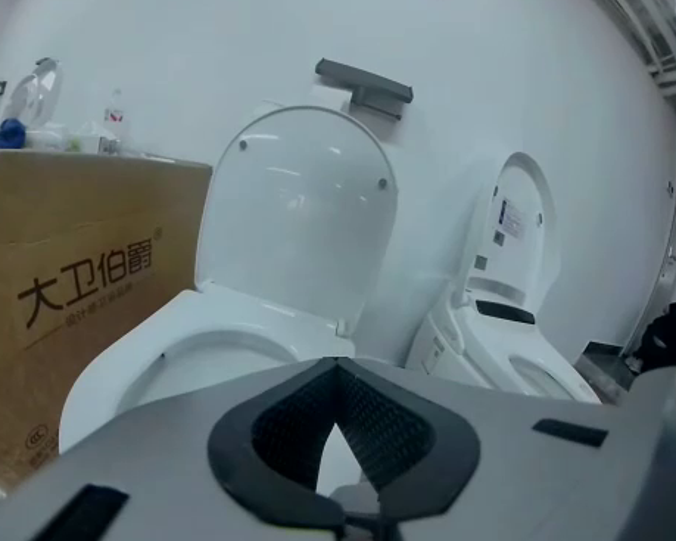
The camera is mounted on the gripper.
Report the point-to-point distance between the seat near (202, 310) and the surface at (323, 201). A rough figure will do.
30 cm.

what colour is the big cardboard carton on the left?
it's brown.

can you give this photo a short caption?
two toilets with their lids up by a white wall

How far does the camera sit from the surface at (229, 65)? A rough figure will do.
51 cm.

Seen from the camera, which is farther off, the surface at (420, 381) or the seat near (202, 310)?
The seat near (202, 310).

Check whether the distance from the camera to the surface at (148, 124) is below 40 cm.
Nope.

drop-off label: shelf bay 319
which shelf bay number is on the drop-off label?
bay 319

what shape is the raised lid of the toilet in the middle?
a rounded oval

